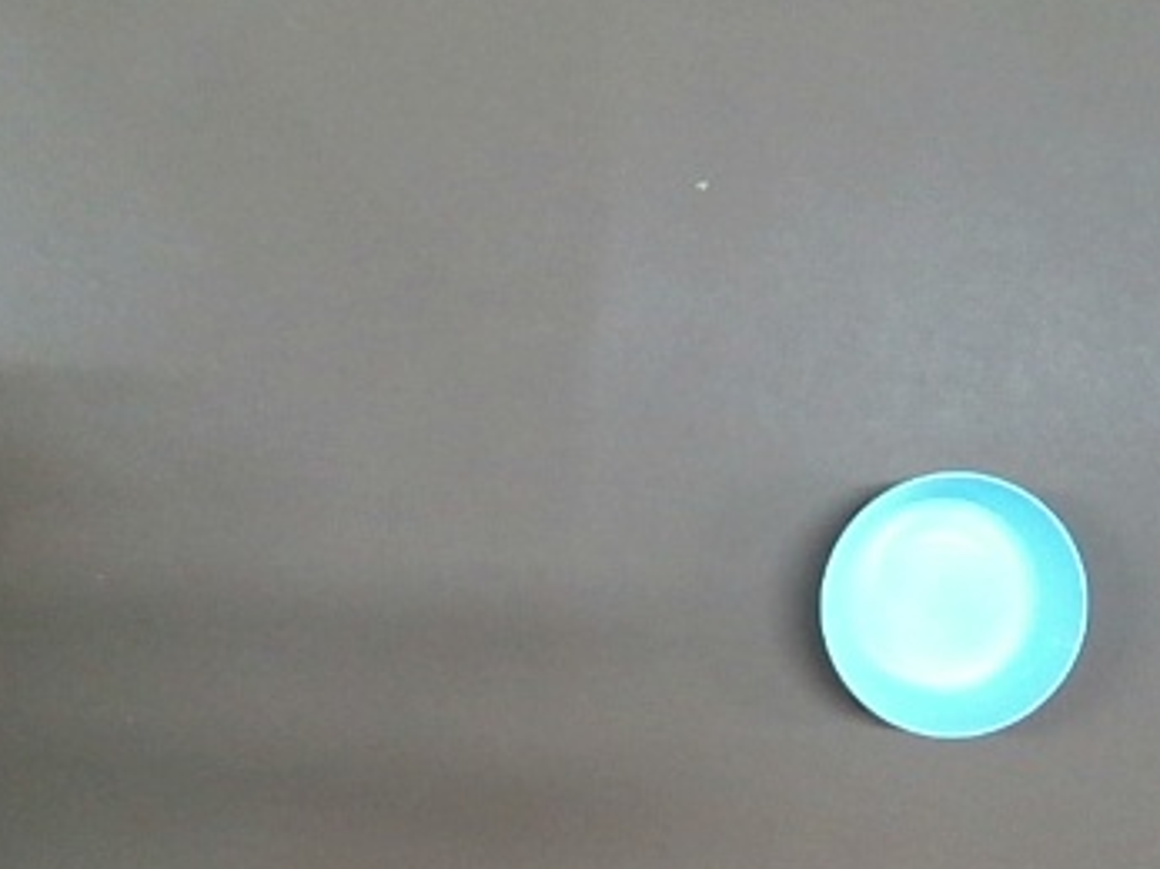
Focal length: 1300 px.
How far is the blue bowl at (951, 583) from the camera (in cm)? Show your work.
True size ≈ 12.2 cm
Edges: (859, 699), (1049, 510)
Size in the image = √((1049 - 859)² + (699 - 510)²) = 268 px
Depth = focal length × true size / size in the image = 1300 × 12.2 / 268 = 59.2 cm
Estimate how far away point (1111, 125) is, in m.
0.584
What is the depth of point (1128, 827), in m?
0.629
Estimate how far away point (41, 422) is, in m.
0.609
